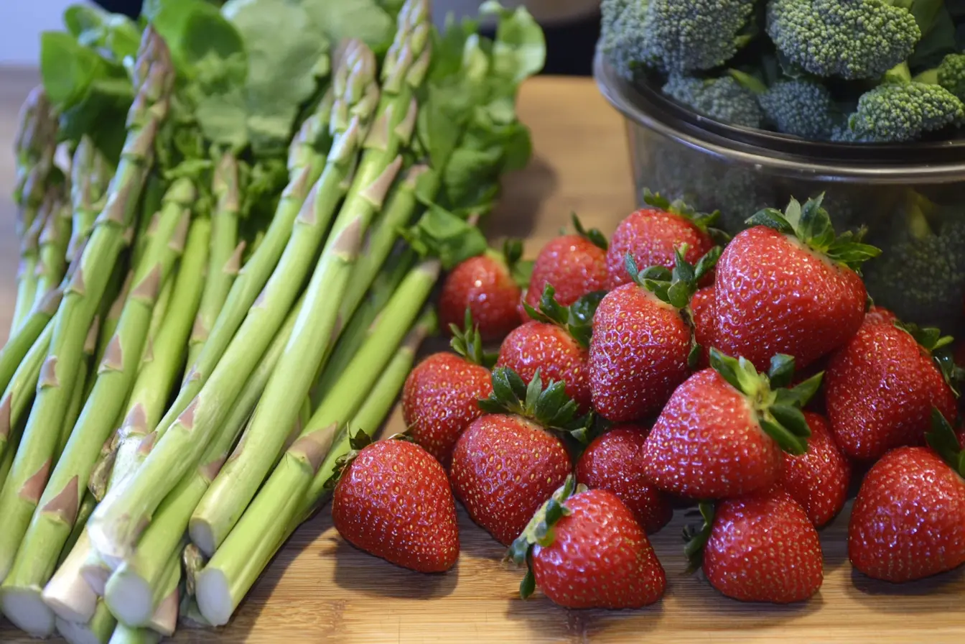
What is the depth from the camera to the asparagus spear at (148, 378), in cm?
59.4
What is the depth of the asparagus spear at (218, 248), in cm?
63.3
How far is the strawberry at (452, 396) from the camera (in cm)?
58.7
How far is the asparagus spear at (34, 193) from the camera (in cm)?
67.9
